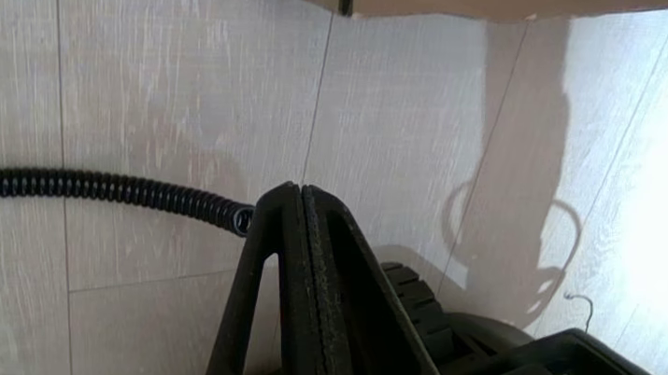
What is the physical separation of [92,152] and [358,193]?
9.78 inches

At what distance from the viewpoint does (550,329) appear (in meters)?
0.86

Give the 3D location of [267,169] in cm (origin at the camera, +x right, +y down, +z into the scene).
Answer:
(-5.9, -1.5, 52.0)

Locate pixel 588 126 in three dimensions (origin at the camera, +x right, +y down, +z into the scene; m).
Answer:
(0.265, -0.063, 0.698)

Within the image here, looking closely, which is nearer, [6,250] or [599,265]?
[6,250]

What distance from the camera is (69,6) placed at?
0.39m

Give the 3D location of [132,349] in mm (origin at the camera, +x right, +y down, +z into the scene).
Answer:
(-188, 150, 535)

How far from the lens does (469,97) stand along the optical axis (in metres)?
0.59

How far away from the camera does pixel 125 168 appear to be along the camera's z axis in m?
0.46

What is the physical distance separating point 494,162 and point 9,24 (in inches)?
18.49

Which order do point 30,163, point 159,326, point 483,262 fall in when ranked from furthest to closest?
1. point 483,262
2. point 159,326
3. point 30,163

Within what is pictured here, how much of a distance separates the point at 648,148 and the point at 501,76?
275 millimetres

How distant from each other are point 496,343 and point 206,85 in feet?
1.21

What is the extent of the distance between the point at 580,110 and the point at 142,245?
472 mm

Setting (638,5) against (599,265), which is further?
(599,265)

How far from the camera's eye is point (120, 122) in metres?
0.44

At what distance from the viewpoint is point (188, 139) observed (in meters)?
0.47

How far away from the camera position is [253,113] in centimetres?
49.0

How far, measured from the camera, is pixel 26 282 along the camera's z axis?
0.45 metres

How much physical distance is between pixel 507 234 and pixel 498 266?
0.04 meters

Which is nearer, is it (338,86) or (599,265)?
(338,86)

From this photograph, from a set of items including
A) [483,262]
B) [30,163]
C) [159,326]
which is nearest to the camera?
[30,163]

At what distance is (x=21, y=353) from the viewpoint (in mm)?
478
